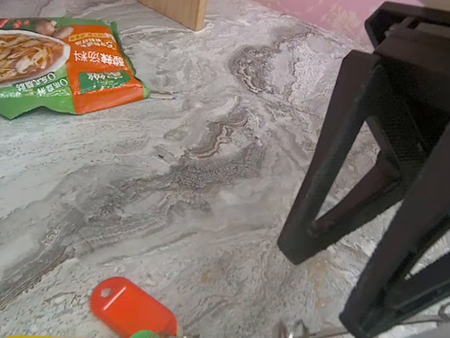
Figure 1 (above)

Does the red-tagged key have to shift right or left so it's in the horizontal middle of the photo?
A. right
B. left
A
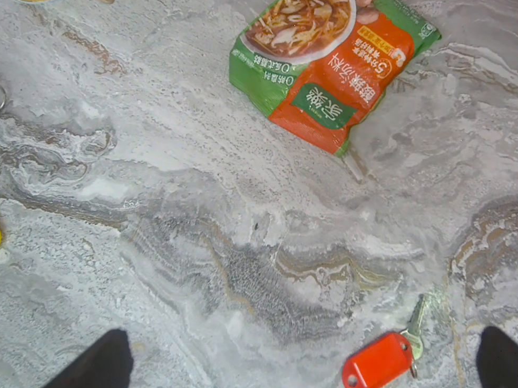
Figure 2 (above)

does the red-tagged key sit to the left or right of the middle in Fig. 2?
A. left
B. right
B
